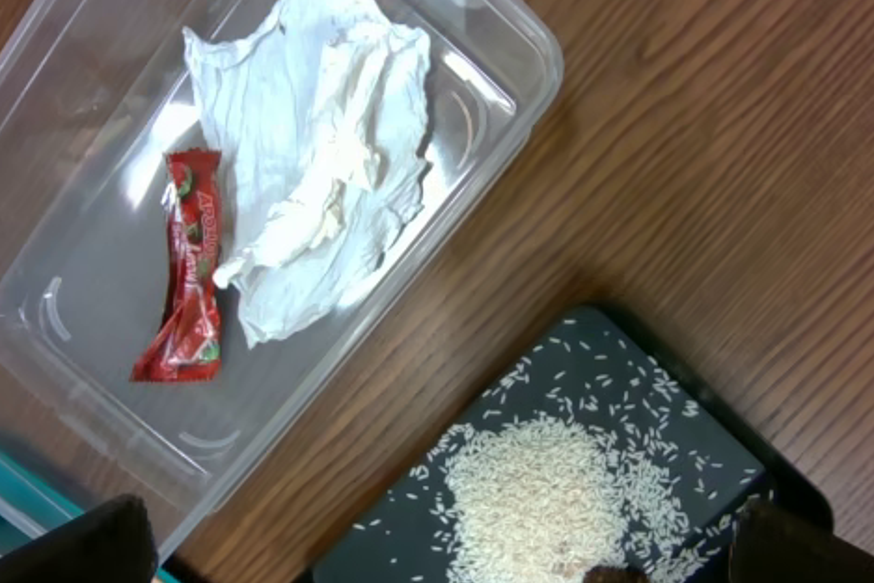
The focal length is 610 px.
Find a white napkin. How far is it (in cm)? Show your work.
Location: (310, 88)
Endpoints: (222, 168), (422, 142)
Size in pixels = √((422 - 222)² + (168 - 142)²) = 202 px
Physical size ≈ 11.2 cm
Distance from the camera = focal length · physical size / size in pixels = 610 · 11.2 / 202 = 33.8 cm
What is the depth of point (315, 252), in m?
0.332
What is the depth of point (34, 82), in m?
0.259
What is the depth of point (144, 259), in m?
0.359
